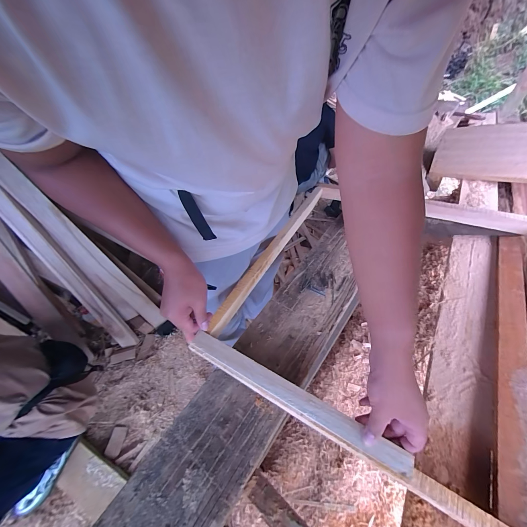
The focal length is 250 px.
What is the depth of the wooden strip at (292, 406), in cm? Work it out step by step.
Opposite edges: (193, 340), (412, 471)
Physical size ~ 43.1 cm
Apparent size = sqrt((412 - 193)**2 + (471 - 340)**2) = 255 px
Distance from the camera = focal length * physical size / apparent size = 250 * 43.1 / 255 = 42.3 cm
